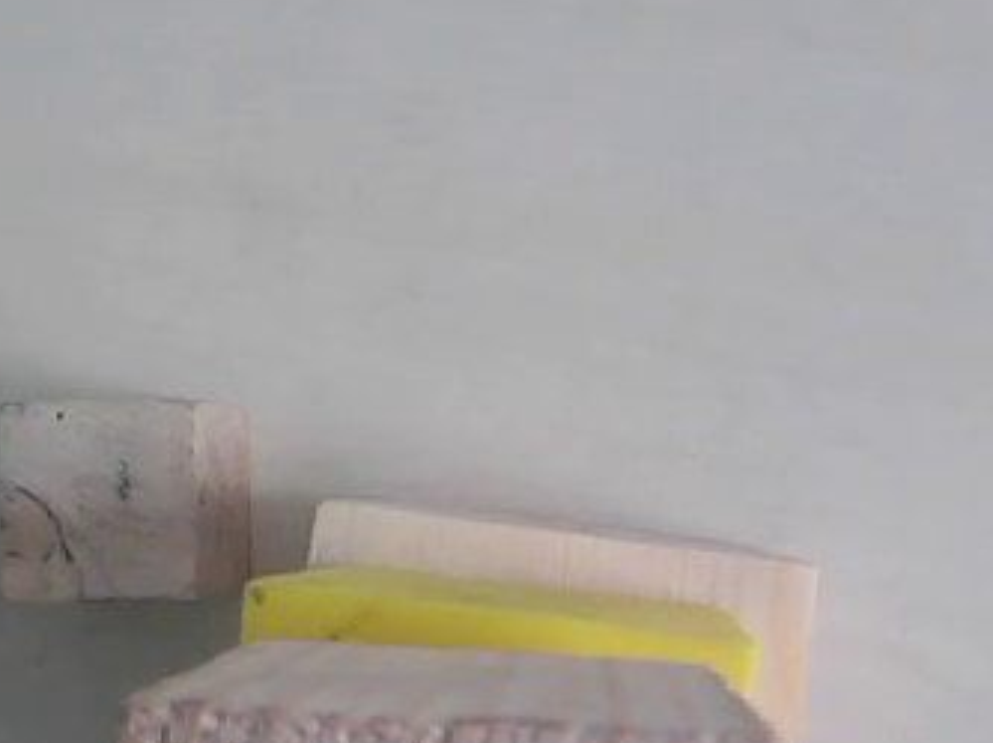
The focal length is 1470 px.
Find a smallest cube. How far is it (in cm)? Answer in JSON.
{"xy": [120, 490], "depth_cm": 28.4}
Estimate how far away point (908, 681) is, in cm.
29.6
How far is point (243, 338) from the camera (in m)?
0.322
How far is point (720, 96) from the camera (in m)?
0.306
